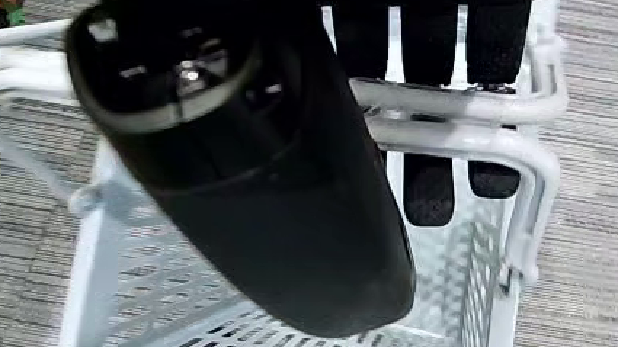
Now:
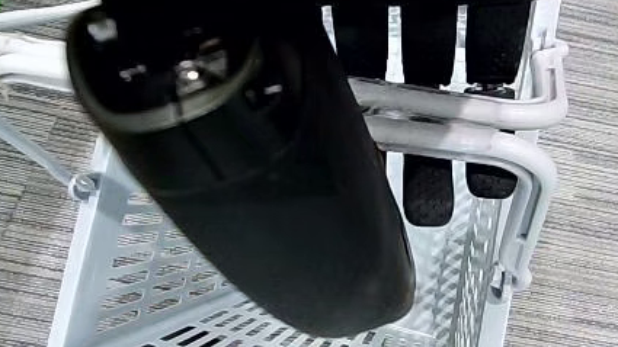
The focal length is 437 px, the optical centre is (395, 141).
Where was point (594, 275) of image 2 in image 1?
[617, 272]
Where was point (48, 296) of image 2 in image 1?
hidden
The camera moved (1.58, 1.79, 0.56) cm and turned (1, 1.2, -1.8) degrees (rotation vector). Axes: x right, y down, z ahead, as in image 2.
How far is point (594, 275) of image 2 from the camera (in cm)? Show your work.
In image 1: (617, 272)
Lens distortion: small
With the camera's turn undone = (617, 272) rotated by (-1, -1.2, 1.8) degrees = (602, 286)
Parallax in y = 286 - 275 = 11 px
Pixels from centre = 286 - 141 = 145 px
Depth = (focal length · move down - pixels from centre · move ahead) / parallax = (437 · 1.79 - 145 · 0.56) / 11 = (782.23 - 81.2) / 11 = 701.03 / 11 = 63.7 cm
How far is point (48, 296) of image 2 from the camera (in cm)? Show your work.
In image 1: hidden, so can't triangulate
Depth ≈ 55.1 cm
